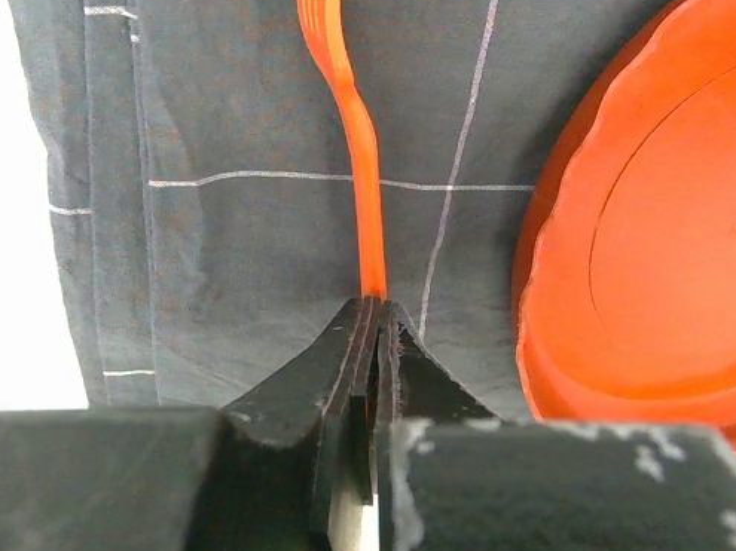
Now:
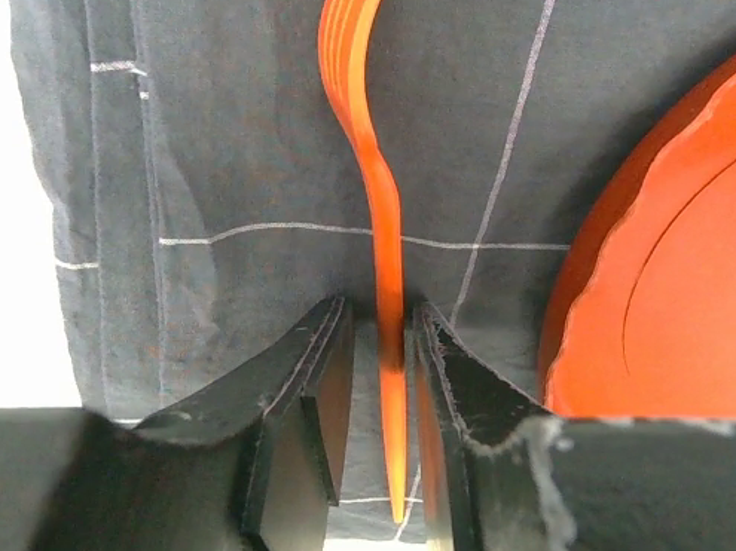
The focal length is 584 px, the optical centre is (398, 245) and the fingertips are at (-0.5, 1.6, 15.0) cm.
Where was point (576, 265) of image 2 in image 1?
[539, 208]
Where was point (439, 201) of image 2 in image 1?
[414, 143]
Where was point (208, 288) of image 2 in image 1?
[196, 234]
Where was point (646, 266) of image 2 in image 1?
[605, 208]
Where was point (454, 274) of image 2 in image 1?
[430, 216]
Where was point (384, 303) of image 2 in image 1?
[365, 250]
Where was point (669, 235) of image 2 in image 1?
[625, 177]
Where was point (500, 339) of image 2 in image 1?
[476, 281]
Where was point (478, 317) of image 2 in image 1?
[455, 259]
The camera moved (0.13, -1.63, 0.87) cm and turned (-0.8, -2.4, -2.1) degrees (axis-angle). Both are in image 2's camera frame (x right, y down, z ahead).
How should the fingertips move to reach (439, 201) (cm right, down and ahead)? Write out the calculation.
In image 1: (414, 143)
Lens distortion: small
Without the rotation = (414, 143) rotated by (0.8, 2.4, 2.1) degrees = (442, 135)
Shift in y = 135 - 201 = -66 px
Pixels from centre = 135 - 245 = -110 px
Depth = (focal length * move down - pixels from centre * move ahead) / shift = (584 * (-1.63) - (-110) * 0.87) / (-66) = (-951.92 - (-95.7)) / (-66) = -856.22 / (-66) = 13.0 cm
Right of the camera = (x - centre x) * depth / focal length = (439 - 398) * 13.0 / 584 = 0.9 cm
Down from the camera = (y - centre y) * depth / focal length = (201 - 245) * 13.0 / 584 = -1.0 cm
Offset = (right, down, depth) - fingertips = (0.9, -1.0, 13.0) - (-0.5, 1.6, 15.0) = (1.4, -2.6, -2.0) cm
Between the fingers? no
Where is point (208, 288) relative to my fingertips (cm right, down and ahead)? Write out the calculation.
In image 1: (196, 234)
Lens distortion: small
Without the rotation = (196, 234) rotated by (0.8, 2.4, 2.1) degrees = (224, 219)
Shift in y = 219 - 288 = -69 px
Pixels from centre = 219 - 245 = -26 px
Depth = (focal length * move down - pixels from centre * move ahead) / shift = (584 * (-1.63) - (-26) * 0.87) / (-69) = (-951.92 - (-22.62)) / (-69) = -929.3 / (-69) = 13.5 cm
Right of the camera = (x - centre x) * depth / focal length = (208 - 398) * 13.5 / 584 = -4.4 cm
Down from the camera = (y - centre y) * depth / focal length = (288 - 245) * 13.5 / 584 = 1.0 cm
Offset = (right, down, depth) - fingertips = (-4.4, 1.0, 13.5) - (-0.5, 1.6, 15.0) = (-3.9, -0.6, -1.5) cm
Between the fingers? maybe
